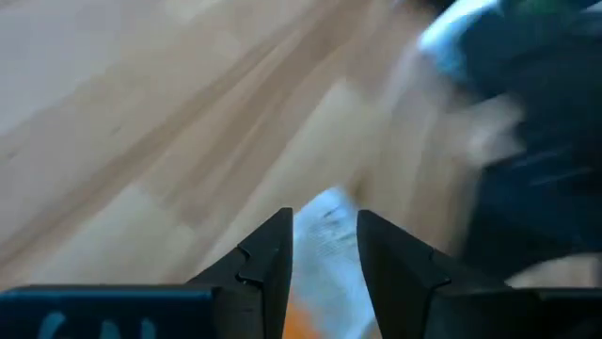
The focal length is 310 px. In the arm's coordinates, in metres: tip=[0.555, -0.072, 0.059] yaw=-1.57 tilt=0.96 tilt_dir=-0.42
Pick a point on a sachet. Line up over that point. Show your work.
Sachet: pixel (324, 247)
Where the gripper would land: (281, 249)
Error right in the picture ≈ 0.023 m
Error up in the picture ≈ 0.004 m
Picture right, in the arm's axes = (cos(yaw), sin(yaw)) = (cos(-1.57), sin(-1.57)) = (0.001, -1.000)
Picture up, in the arm's axes = (-sin(yaw), cos(yaw)) = (1.000, 0.001)
Move = error right × picture right + error up × picture up = 0.023 × (0.001, -1.000) + 0.004 × (1.000, 0.001) = (0.004, -0.023) m
New position = tip + move = (0.555, -0.072) + (0.004, -0.023) = (0.559, -0.095) m
Length of the move = √(0.004² + (-0.023)²) = 0.023 m
Already lined up (within 0.02 m)? 0.023 ≥ 0.02, so no
